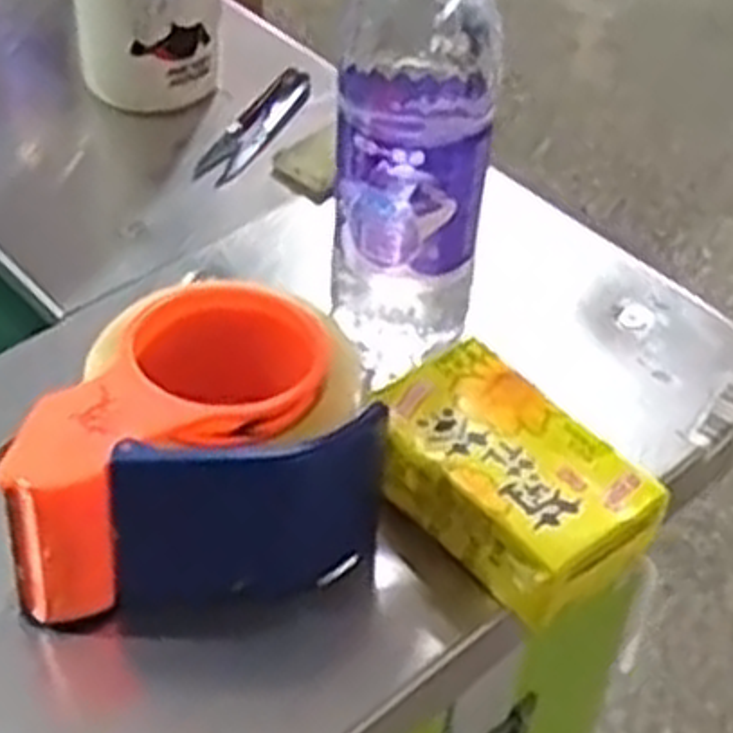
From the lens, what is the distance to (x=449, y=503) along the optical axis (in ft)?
1.653

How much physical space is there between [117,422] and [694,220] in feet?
4.939

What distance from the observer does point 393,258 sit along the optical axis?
531mm

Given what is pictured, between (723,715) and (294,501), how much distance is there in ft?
3.028

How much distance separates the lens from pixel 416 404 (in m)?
0.523

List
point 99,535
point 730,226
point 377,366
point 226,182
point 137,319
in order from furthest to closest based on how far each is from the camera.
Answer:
point 730,226 → point 226,182 → point 377,366 → point 137,319 → point 99,535

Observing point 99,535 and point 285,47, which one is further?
point 285,47

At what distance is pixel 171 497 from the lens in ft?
1.535

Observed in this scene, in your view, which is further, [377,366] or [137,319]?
[377,366]

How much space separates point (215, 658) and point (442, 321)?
0.585ft

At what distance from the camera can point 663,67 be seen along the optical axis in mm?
2117

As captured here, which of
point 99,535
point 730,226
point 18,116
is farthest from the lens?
point 730,226

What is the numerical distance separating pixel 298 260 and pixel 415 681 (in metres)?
0.258

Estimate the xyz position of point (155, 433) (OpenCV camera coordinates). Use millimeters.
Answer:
(-76, 24, 468)

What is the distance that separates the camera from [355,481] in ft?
1.612

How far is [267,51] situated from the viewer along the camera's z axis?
0.744 metres

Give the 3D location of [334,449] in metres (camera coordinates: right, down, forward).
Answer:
(-0.012, 0.030, 0.474)

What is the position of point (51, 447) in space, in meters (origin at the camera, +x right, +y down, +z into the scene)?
(-0.111, 0.029, 0.457)

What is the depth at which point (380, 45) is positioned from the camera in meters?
0.473

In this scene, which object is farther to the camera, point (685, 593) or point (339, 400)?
point (685, 593)

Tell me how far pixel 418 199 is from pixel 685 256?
4.483 ft

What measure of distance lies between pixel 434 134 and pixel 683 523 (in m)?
1.040

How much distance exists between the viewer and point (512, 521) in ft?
1.596
